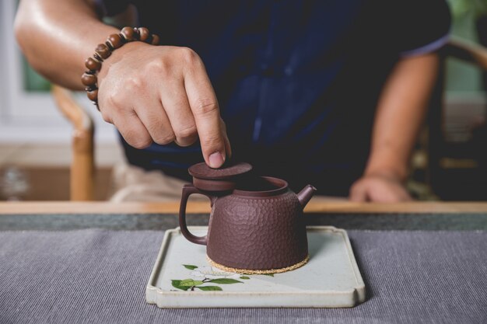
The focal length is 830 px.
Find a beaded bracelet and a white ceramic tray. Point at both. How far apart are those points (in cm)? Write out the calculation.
Beaded bracelet: at (107, 51), depth ≈ 70.0 cm
White ceramic tray: at (240, 290), depth ≈ 58.6 cm
Difference in the image plane ≈ 21.5 cm
Depth difference = 70.0 - 58.6 = 11.4 cm
Total distance = √(difference in the image plane² + depth difference²) = √(21.5² + 11.4²) = 24.3 cm
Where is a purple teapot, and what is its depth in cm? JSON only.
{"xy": [249, 220], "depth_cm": 60.8}
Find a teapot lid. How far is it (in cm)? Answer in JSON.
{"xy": [217, 175], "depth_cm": 60.4}
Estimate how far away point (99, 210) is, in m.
0.787
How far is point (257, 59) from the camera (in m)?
0.952
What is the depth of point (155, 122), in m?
0.656
